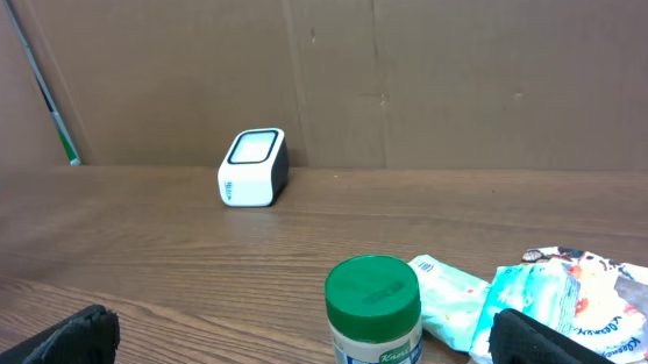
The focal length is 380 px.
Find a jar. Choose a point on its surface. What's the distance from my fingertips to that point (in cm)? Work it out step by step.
Where the fingertips would meet: at (311, 326), depth ≈ 9.5 cm
Jar: at (374, 301), depth ≈ 24.6 cm
Ahead = object depth - fingertip depth = 24.6 - 9.5 = 15.1 cm
Right of the fingertips ≈ 4.1 cm
Down from the fingertips ≈ 4.0 cm
Total distance = sqrt(ahead^2 + right^2 + down^2) = sqrt(15.1^2 + 4.1^2 + 4.0^2) = 16.1 cm
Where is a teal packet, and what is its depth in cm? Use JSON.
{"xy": [453, 290], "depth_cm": 32.5}
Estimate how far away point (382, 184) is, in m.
0.587
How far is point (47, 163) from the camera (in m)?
1.013
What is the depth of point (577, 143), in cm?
51.5
